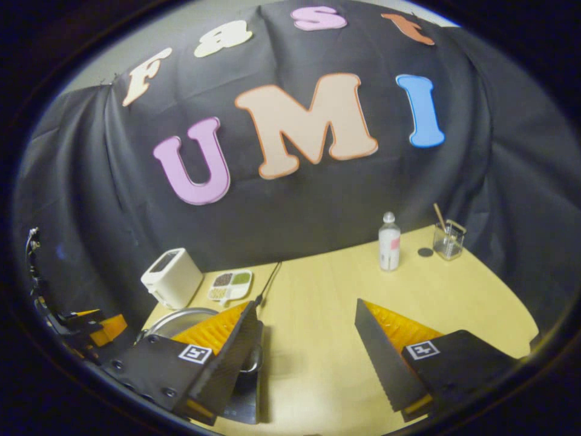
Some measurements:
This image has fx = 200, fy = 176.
> Report the depth value at the spot at 160,258.
A) 417 millimetres
B) 621 millimetres
B)
> Report the depth value at the spot at 331,264.
A) 602 millimetres
B) 244 millimetres
C) 383 millimetres
A)
> Report the depth value at the spot at 446,198.
A) 292 millimetres
B) 1187 millimetres
C) 589 millimetres
D) 145 millimetres
C)
